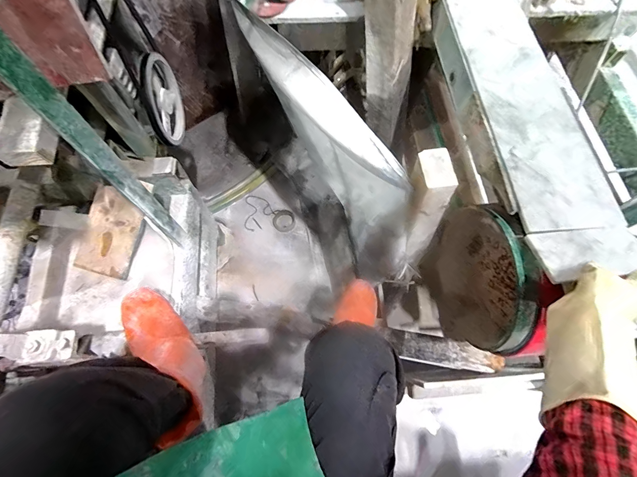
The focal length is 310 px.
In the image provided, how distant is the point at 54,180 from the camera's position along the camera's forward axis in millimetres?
762

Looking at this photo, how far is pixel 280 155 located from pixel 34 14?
2.919 feet

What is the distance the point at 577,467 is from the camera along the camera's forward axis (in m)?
0.235

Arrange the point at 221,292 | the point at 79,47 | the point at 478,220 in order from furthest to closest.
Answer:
the point at 221,292, the point at 478,220, the point at 79,47

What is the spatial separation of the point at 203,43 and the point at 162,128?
592 millimetres

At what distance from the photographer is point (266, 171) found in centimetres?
132.6

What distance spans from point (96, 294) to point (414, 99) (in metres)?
1.000

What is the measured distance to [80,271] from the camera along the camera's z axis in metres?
0.750

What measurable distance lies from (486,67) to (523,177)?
234mm

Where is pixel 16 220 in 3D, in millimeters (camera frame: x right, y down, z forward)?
(-550, -33, 568)

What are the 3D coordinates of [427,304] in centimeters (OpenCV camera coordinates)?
(41.4, 25.2, 118.7)

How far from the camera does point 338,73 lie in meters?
1.314

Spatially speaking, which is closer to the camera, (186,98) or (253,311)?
(253,311)

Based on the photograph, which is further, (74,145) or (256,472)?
(74,145)

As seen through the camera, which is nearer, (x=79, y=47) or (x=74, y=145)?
(x=74, y=145)

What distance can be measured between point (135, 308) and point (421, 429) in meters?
0.947

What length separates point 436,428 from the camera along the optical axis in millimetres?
1002

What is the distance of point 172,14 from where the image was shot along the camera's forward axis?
39.28 inches

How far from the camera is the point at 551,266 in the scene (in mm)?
416

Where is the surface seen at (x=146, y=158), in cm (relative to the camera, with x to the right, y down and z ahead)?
(-43.3, -20.1, 78.6)

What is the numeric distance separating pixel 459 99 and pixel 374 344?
0.502 m

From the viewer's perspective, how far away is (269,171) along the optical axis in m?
1.322

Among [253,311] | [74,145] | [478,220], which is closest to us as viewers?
[74,145]
